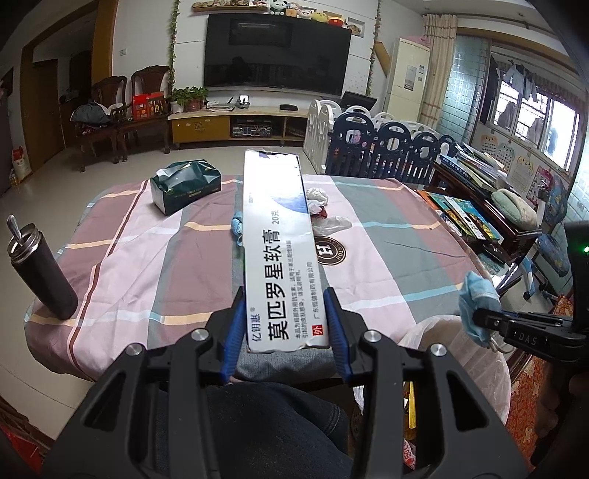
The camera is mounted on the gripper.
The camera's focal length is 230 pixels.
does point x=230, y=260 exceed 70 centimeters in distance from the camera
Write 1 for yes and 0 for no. 0
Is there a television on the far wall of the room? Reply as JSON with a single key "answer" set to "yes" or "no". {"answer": "yes"}
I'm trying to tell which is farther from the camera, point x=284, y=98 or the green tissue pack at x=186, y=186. point x=284, y=98
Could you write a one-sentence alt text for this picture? A gripper with blue-lined fingers holds a long white box with Chinese writing in front of a cloth-covered table in a living room.
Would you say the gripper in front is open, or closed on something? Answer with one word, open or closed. Closed
